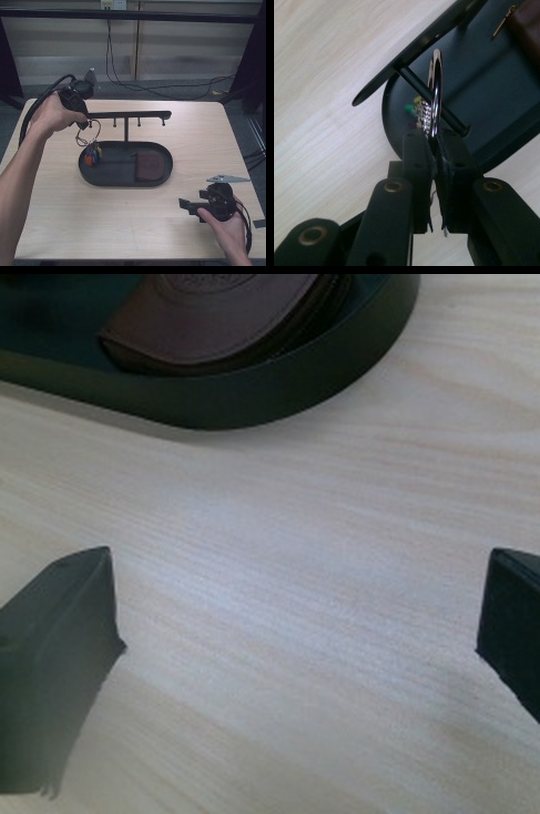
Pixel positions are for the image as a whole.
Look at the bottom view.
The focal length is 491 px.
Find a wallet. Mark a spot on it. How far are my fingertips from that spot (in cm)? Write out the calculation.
Where the fingertips would meet: at (292, 572), depth ≈ 11.2 cm
Wallet: at (228, 308), depth ≈ 18.4 cm
Forward = object depth − fingertip depth = 18.4 − 11.2 = 7.2 cm
Right of the fingertips ≈ -1.8 cm
Down from the fingertips ≈ -9.5 cm
Distance = √(forward² + right² + down²) = √(7.2² + (-1.8)² + (-9.5)²) = 12.1 cm
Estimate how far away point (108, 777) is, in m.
0.151
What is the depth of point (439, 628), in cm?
14.3
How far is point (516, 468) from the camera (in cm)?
15.7
